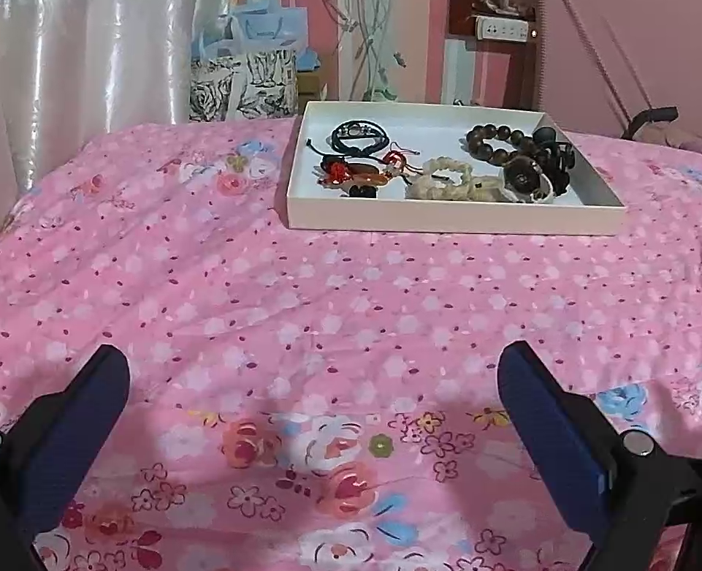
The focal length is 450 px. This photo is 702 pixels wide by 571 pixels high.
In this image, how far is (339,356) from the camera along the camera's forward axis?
29.2 cm

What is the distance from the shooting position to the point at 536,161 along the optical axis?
1.499ft

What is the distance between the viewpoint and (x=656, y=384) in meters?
0.266

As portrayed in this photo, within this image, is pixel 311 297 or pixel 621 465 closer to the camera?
pixel 621 465

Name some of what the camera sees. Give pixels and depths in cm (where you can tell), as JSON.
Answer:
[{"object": "dark brown bead bracelet", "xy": [497, 142]}, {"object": "black cord bracelet", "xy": [359, 136]}, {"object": "pink floral bedspread", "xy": [237, 282], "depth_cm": 33.9}]

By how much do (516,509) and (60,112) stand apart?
0.623 meters

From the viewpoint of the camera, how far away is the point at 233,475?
0.738ft

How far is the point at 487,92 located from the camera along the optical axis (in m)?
1.156

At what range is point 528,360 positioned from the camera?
4.07 inches

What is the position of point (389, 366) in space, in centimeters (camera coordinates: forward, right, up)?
(28.8, 2.5, -5.2)

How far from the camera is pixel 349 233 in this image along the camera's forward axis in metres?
0.394

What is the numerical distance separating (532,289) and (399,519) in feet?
0.702

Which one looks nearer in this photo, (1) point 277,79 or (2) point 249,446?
(2) point 249,446

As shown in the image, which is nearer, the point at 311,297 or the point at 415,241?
the point at 311,297

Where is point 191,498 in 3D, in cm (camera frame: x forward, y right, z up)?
(21.1, -8.1, -11.6)

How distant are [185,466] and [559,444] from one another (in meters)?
0.205

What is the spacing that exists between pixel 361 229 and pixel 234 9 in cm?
92.7

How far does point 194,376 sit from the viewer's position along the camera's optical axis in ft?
0.890
